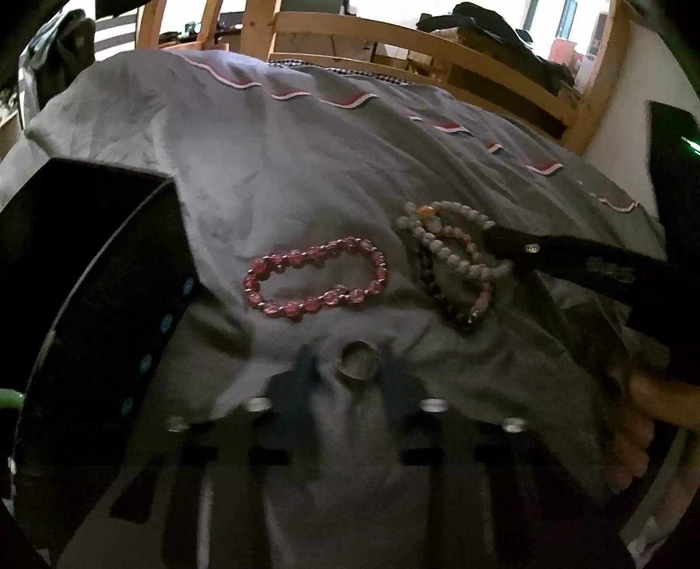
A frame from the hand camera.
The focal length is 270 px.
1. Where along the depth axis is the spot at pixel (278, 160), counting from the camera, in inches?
Maybe 6.9 in.
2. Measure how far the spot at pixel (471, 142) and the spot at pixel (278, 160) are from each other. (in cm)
It comes to 22.1 cm.
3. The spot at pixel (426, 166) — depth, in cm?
Approximately 19.6 cm.
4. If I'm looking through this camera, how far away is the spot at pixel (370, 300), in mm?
Depth: 140 mm.
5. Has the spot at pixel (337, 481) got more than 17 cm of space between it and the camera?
no
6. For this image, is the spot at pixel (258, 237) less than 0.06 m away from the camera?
no
